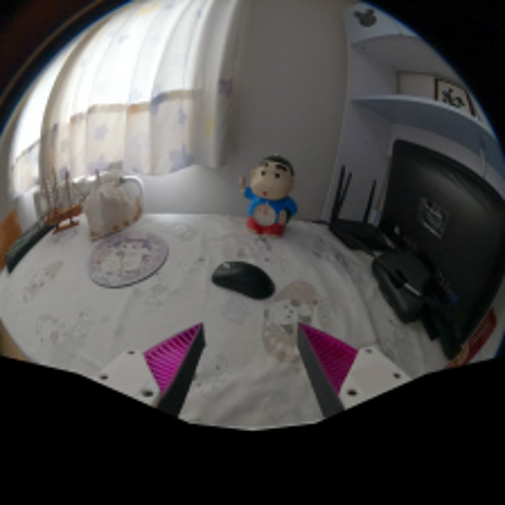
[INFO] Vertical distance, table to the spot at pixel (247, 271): 33 millimetres.
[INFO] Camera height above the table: 281 millimetres.
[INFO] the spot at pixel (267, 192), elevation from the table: 136 millimetres.
